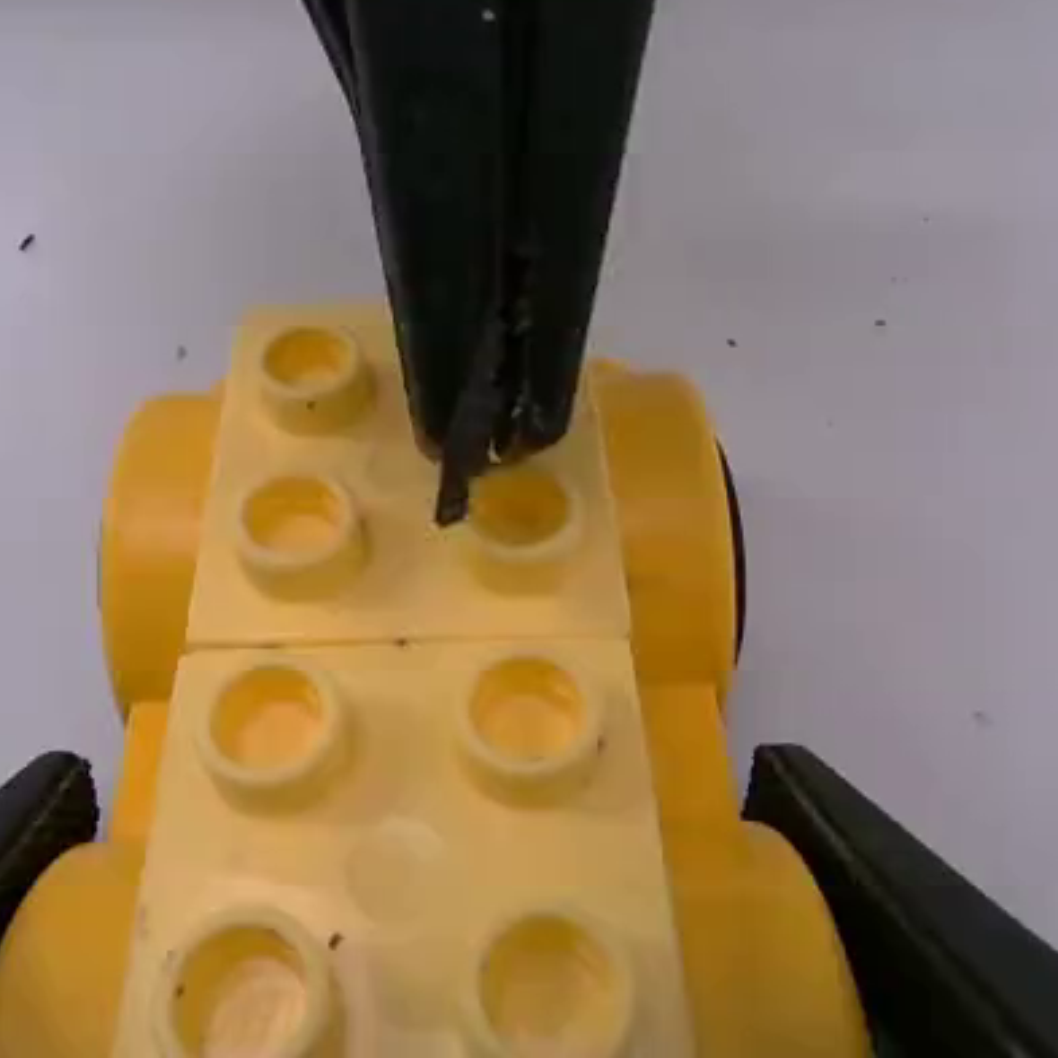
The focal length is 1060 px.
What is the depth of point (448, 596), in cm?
7.7
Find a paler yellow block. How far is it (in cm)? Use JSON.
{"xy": [405, 857], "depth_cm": 6.5}
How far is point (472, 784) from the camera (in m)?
0.067
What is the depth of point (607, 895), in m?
0.062
